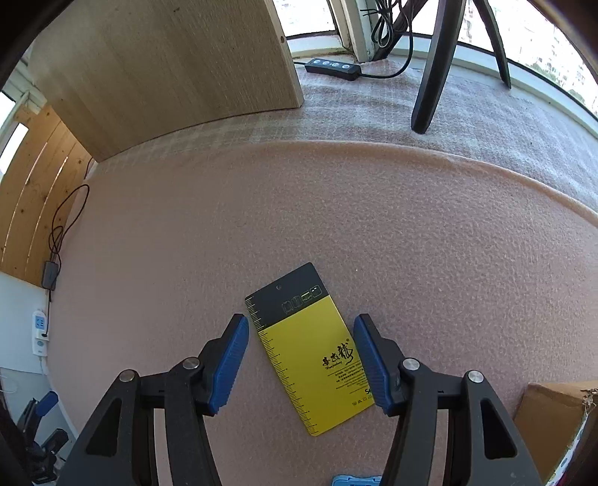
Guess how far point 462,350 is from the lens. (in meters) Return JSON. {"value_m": 0.099}
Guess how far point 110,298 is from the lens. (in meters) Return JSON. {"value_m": 0.199}
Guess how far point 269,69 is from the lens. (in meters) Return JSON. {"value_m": 0.152}
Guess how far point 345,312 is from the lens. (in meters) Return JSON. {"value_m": 0.126}
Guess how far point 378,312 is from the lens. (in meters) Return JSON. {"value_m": 0.121}
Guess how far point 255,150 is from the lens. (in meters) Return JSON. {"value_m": 0.181}
